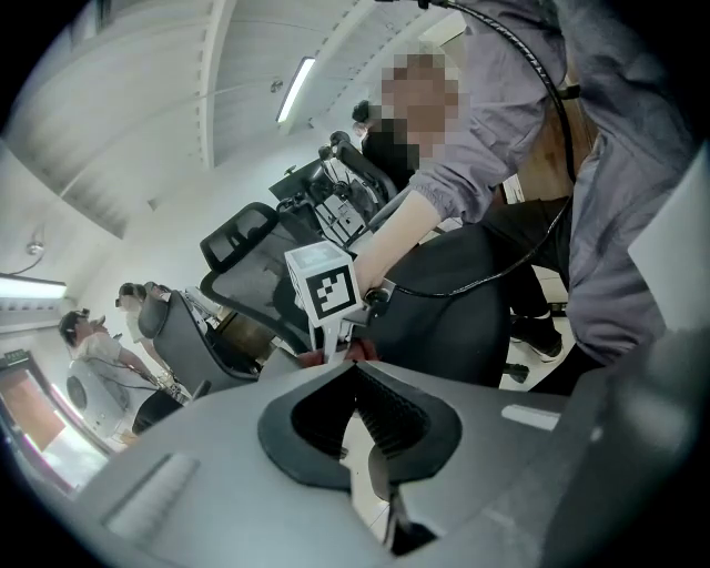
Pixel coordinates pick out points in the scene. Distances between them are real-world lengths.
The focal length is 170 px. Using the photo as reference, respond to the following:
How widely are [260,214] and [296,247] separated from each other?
23.1cm

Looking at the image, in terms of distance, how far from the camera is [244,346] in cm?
177.8

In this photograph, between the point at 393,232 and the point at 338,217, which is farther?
the point at 338,217

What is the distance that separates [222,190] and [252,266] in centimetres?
278.5

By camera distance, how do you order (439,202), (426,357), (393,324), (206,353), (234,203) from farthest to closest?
(234,203) > (206,353) > (393,324) > (426,357) > (439,202)

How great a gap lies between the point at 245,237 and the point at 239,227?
5.6cm

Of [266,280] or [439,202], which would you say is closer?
[439,202]

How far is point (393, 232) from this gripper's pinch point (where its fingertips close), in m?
0.193

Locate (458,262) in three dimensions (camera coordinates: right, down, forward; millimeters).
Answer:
(246, -45, 363)

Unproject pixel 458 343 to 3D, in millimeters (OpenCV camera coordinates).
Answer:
(172, 104, 246)

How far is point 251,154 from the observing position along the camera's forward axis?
240.0 centimetres

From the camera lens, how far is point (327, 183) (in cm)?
284.9

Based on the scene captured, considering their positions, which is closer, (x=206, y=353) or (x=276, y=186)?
(x=206, y=353)

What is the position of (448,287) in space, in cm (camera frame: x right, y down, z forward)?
(20.4, 1.5, 33.9)

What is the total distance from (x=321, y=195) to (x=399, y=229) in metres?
3.178

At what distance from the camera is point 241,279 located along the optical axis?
55.2 cm

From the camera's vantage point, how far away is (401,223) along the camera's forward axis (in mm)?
243

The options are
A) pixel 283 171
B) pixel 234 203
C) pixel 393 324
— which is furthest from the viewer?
pixel 283 171

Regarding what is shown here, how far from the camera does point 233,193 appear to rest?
223.8 cm

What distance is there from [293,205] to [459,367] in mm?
1599

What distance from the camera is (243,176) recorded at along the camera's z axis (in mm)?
2331

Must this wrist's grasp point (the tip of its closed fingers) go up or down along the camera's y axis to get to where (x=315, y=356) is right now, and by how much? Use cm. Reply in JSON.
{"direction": "down", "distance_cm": 6.8}

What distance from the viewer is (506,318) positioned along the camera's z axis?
0.736 ft

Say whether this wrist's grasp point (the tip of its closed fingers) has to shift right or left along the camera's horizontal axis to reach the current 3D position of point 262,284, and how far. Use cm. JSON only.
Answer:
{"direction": "left", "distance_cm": 34.7}

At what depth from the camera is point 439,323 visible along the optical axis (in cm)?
29.8

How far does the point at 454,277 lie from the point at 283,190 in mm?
3084

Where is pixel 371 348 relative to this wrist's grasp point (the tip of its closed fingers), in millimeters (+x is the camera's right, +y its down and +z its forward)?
(19, 68, 177)
